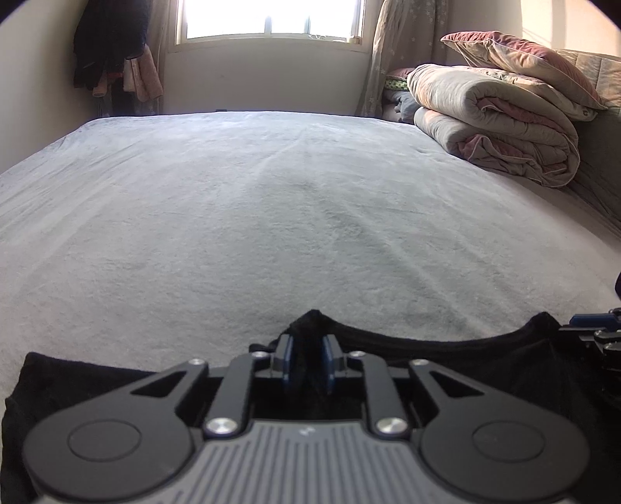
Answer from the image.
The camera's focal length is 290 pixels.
Which is the closer of the two, the spot at pixel [78, 323] or the spot at pixel [169, 406]?
The spot at pixel [169, 406].

does the spot at pixel [463, 204] exceed 200mm in distance from the camera
Yes.

How much farther away does the spot at pixel [403, 41] sit than the spot at pixel [505, 199]?
~1070mm.

Please report the distance between the lens and the spot at pixel [297, 107].
~1914mm.

Please give distance of the spot at pixel [505, 199] from the spot at pixel [470, 228].
~229mm.

